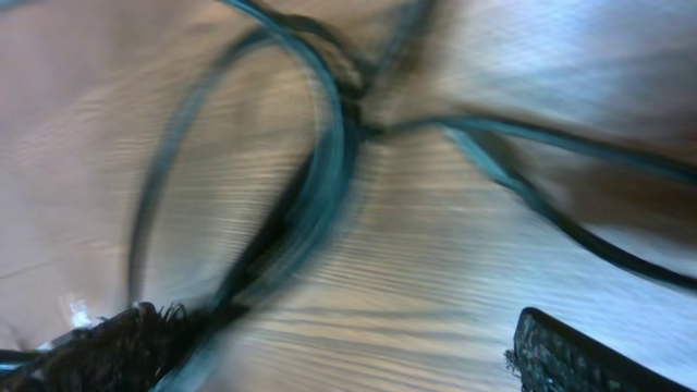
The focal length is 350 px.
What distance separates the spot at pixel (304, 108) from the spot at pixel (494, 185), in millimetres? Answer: 93 mm
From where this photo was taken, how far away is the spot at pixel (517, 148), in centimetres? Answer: 11.7 cm
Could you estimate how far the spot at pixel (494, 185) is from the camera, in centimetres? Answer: 12.6 cm
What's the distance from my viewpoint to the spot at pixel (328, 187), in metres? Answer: 0.176 m
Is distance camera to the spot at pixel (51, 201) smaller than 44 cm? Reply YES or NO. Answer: NO
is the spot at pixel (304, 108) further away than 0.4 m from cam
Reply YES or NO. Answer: NO
